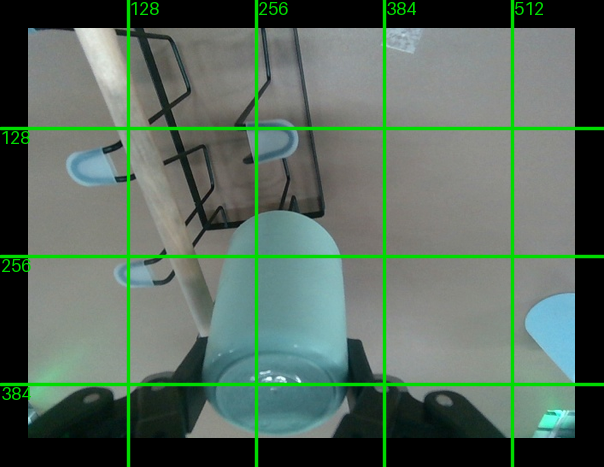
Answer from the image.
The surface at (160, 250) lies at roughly thirty-eight centimetres from the camera.
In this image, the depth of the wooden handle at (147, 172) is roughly seventeen centimetres.
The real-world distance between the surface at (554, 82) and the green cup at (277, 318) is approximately thirty centimetres.
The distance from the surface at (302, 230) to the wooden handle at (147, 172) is eight centimetres.
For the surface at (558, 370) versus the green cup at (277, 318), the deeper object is the surface at (558, 370).
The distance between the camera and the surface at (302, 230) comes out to eighteen centimetres.
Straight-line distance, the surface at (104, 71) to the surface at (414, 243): thirty-one centimetres.
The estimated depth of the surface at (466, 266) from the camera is thirty-six centimetres.
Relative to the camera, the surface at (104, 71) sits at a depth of fourteen centimetres.
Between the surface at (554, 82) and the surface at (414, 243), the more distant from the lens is the surface at (414, 243).
